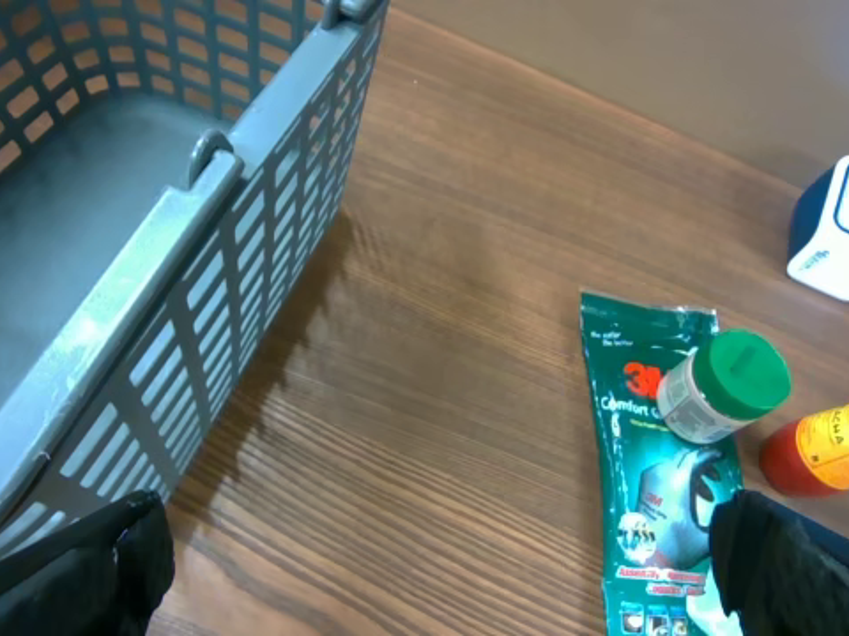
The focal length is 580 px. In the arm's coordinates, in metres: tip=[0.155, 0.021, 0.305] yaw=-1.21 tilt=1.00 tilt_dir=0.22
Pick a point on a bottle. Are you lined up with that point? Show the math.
Bottle: pixel (846, 444)
Where the gripper would land, going straight down: (338, 616)
Offset right in the picture ≈ 0.347 m
Offset up in the picture ≈ 0.113 m
Picture right, in the arm's axes = (cos(yaw), sin(yaw)) = (cos(-1.21), sin(-1.21)) = (0.353, -0.936)
Picture up, in the arm's axes = (-sin(yaw), cos(yaw)) = (0.936, 0.353)
Move = offset right × picture right + offset up × picture up = 0.347 × (0.353, -0.936) + 0.113 × (0.936, 0.353) = (0.228, -0.285) m
Goal = tip + move = (0.155, 0.021) + (0.228, -0.285) = (0.383, -0.264) m
Length of the move = √(0.228² + (-0.285)²) = 0.365 m
Lined up (within 0.02 m)? 0.365 ≥ 0.02, so no
